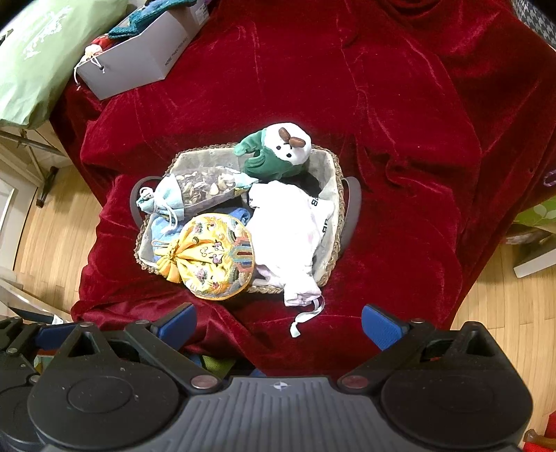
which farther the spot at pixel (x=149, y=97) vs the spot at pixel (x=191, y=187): The spot at pixel (x=149, y=97).
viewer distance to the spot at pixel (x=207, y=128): 33 cm.
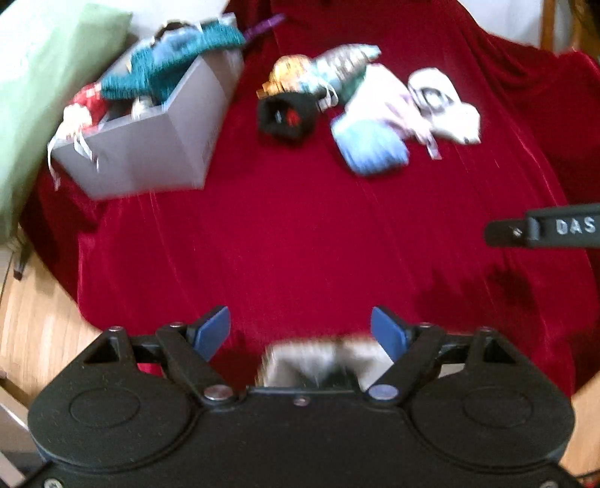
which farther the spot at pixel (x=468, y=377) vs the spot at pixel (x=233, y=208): The spot at pixel (x=233, y=208).
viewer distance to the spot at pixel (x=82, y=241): 27 cm.
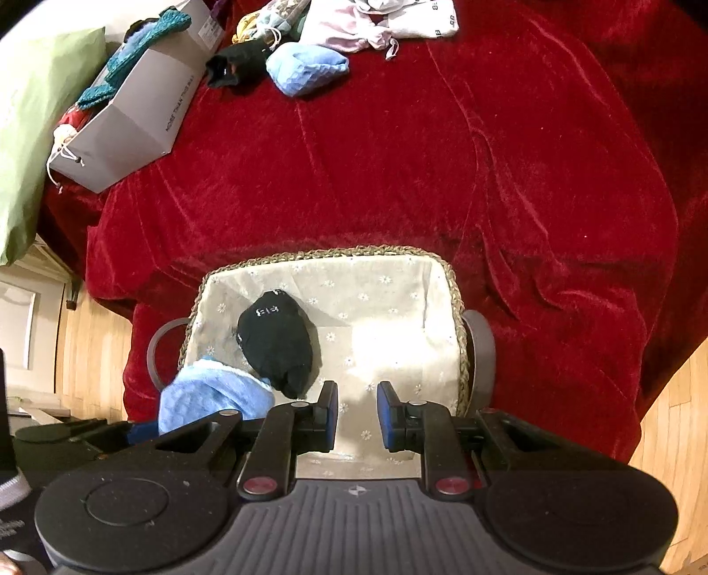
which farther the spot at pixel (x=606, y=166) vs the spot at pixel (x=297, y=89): The spot at pixel (x=297, y=89).
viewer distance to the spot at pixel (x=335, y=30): 28 cm.
